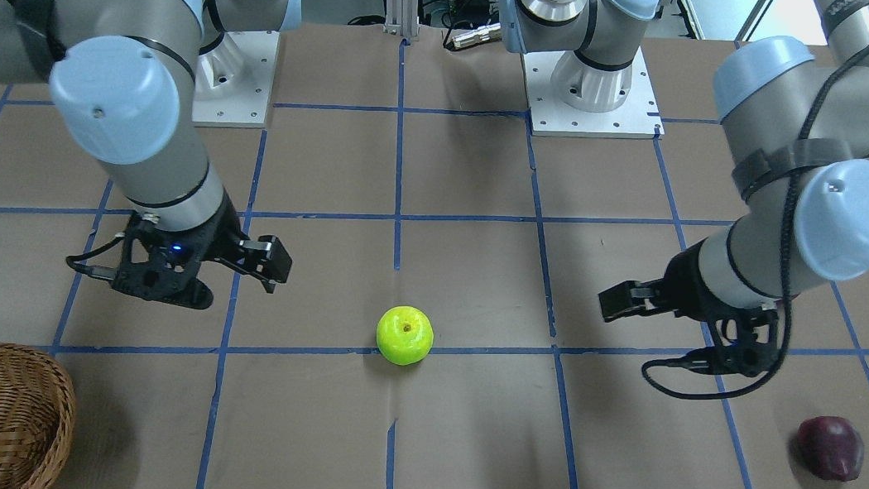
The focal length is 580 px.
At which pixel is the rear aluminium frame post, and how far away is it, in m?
(401, 19), 1.161 m
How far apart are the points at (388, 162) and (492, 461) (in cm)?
53.7
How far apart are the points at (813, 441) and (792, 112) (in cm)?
53.7
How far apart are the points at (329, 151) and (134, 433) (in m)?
0.545
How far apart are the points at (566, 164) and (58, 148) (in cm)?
89.6
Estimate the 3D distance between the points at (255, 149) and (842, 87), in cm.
88.0
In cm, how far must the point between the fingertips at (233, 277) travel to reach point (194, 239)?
17.4
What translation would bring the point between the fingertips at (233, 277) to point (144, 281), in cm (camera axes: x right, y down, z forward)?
-1.2, 0.0, -17.9
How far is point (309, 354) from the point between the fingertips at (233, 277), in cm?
20.8
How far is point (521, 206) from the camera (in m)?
0.991
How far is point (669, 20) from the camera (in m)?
2.279
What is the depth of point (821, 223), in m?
0.385
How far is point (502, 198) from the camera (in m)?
0.998
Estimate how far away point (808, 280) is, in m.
0.421
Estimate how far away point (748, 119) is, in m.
0.441
